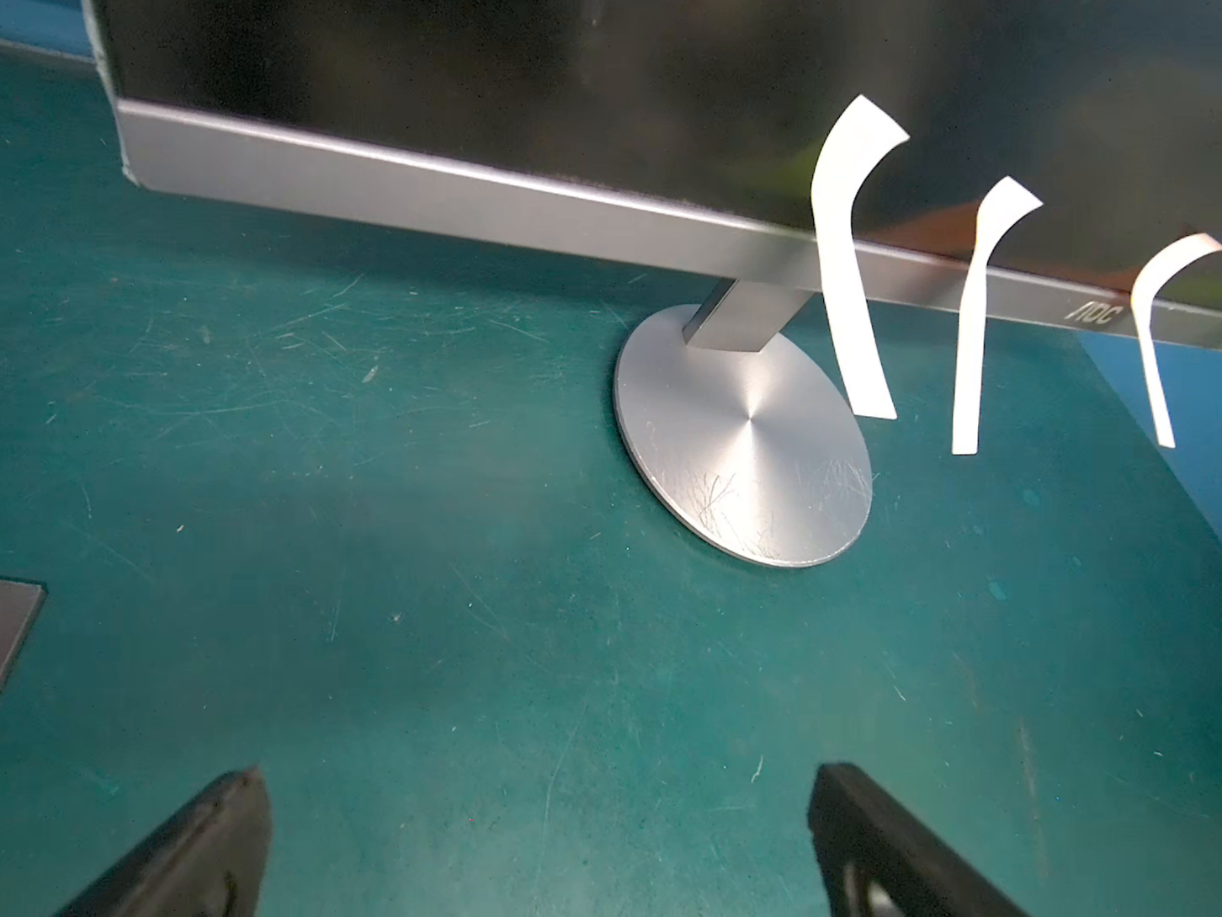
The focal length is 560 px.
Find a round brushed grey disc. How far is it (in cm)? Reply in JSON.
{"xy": [741, 438], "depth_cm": 36.7}
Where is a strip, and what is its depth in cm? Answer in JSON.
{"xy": [1011, 203], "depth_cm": 16.4}
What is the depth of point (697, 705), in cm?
28.9
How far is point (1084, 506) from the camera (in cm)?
46.4
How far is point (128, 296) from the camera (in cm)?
29.7
